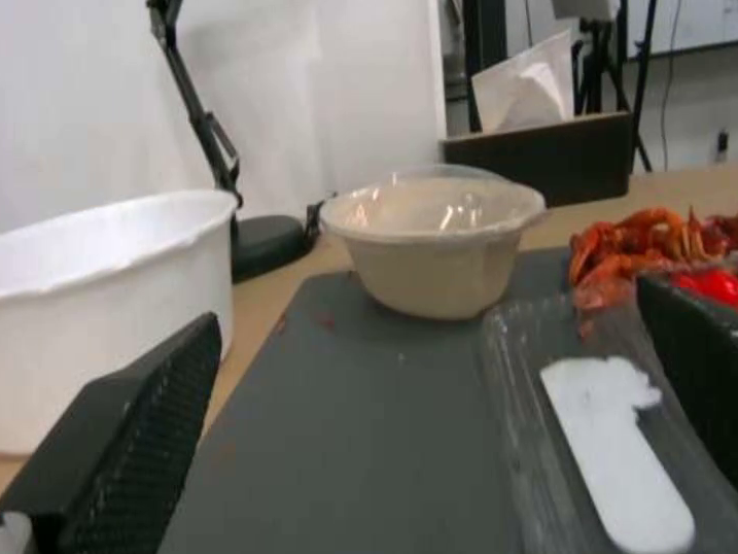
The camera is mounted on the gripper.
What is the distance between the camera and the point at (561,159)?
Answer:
60.8 cm from the camera.
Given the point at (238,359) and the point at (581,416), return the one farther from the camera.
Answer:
That's the point at (238,359).
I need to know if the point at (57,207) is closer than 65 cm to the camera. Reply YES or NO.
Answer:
NO
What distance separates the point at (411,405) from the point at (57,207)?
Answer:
Approximately 77.1 cm.
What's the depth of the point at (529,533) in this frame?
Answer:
I'd estimate 21.0 cm.
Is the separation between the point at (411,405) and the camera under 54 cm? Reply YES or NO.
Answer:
YES
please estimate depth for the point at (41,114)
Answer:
Estimated at 80.3 cm.
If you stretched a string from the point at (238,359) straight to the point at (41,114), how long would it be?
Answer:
approx 62.0 cm
